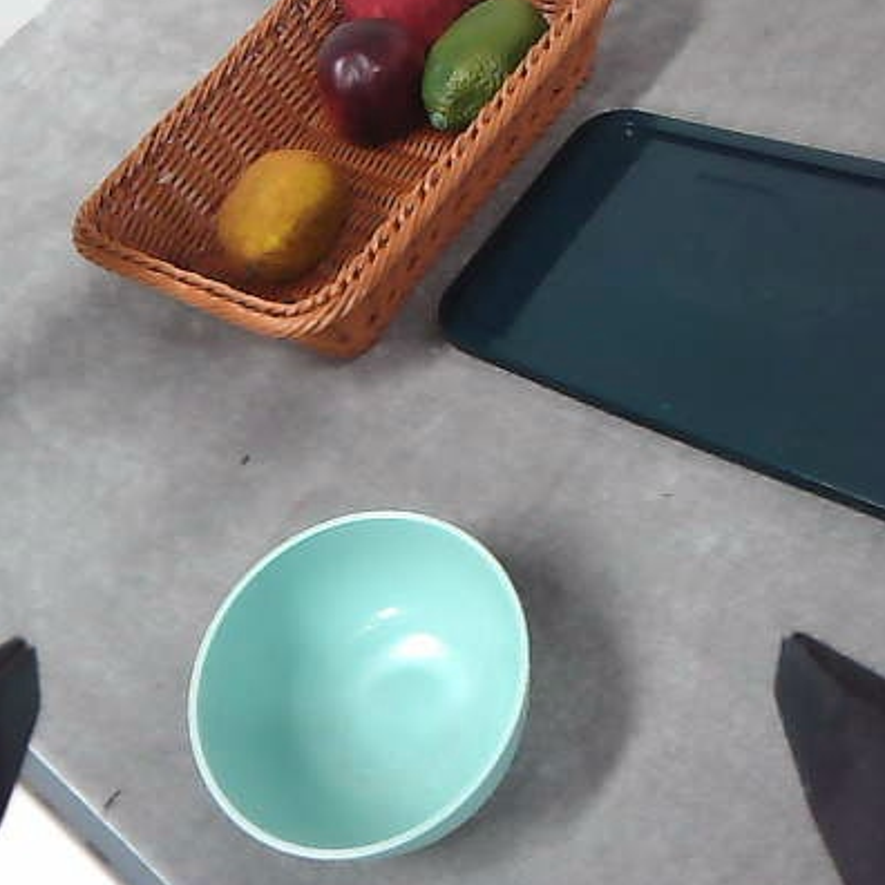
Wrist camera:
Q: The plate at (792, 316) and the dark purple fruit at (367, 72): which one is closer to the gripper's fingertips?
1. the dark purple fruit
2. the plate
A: 2. the plate
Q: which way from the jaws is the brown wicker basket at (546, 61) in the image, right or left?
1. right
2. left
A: 1. right
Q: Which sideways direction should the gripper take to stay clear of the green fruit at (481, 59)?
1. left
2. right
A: 1. left
